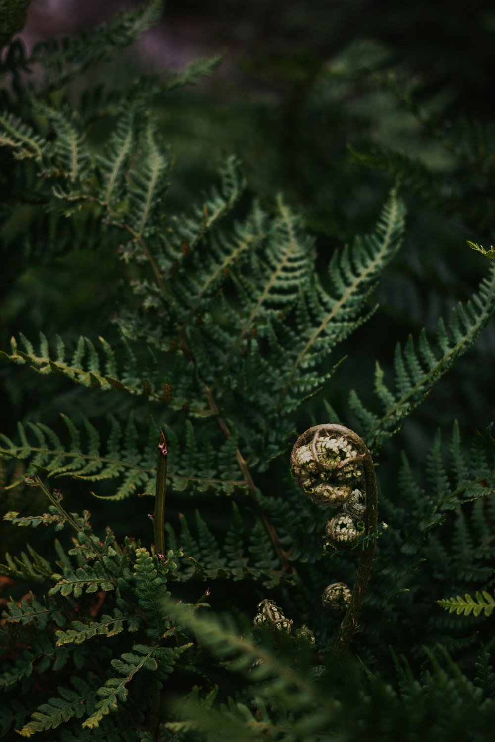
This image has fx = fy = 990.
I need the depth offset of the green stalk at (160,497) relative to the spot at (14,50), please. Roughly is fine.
-9 inches.
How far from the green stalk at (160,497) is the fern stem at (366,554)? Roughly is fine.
4 inches.
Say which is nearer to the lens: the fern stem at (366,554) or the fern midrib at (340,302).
The fern stem.
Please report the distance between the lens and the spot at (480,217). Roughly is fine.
31 inches.
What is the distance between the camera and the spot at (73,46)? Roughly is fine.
29 inches.
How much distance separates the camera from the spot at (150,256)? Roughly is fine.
26 inches.
